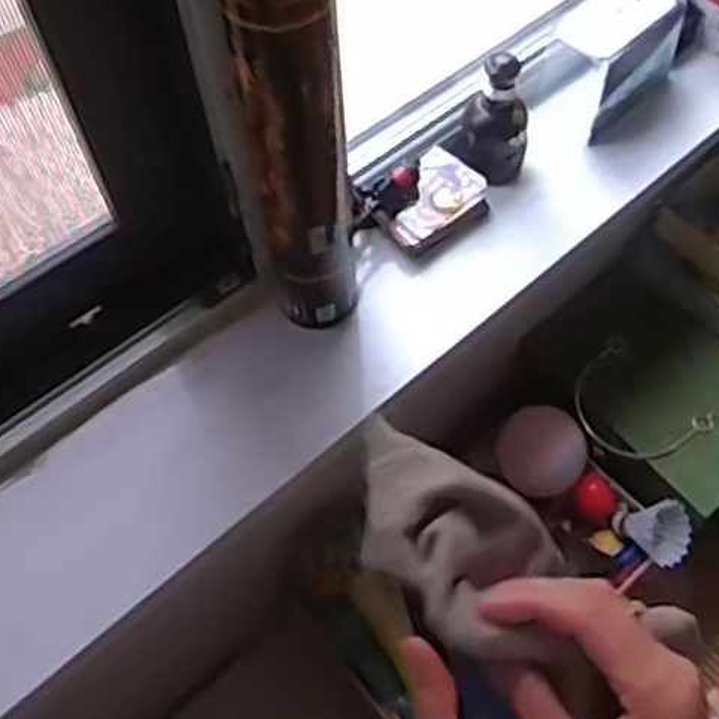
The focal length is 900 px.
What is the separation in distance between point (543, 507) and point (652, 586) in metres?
0.229

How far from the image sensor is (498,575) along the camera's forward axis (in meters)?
0.400

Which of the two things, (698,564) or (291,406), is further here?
(698,564)

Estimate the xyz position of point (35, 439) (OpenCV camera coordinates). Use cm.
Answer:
(-24.8, 6.0, 72.3)

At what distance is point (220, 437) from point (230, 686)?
360 mm

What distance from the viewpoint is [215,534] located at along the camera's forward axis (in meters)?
0.692

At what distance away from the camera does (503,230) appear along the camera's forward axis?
0.799 metres

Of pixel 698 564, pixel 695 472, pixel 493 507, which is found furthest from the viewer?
pixel 698 564

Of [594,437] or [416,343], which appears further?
[594,437]

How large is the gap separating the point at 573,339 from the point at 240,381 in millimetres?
437

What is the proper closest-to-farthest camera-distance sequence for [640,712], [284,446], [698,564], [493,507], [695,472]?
[640,712] → [493,507] → [284,446] → [695,472] → [698,564]

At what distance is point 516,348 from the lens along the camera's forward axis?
1.023 m

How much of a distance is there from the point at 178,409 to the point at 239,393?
5.0 centimetres

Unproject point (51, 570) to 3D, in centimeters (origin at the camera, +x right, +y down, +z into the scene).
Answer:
(-22.0, 15.0, 68.4)

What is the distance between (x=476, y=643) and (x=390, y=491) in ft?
0.237

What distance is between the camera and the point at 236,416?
733 mm

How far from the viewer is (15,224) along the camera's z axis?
32.17 inches

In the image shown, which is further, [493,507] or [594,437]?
[594,437]

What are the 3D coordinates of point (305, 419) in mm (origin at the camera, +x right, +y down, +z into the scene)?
(-42, 46, 719)

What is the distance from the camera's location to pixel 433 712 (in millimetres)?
374

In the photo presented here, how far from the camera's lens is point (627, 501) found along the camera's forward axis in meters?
0.966

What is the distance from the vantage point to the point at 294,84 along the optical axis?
0.521 meters

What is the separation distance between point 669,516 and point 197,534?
0.500 meters
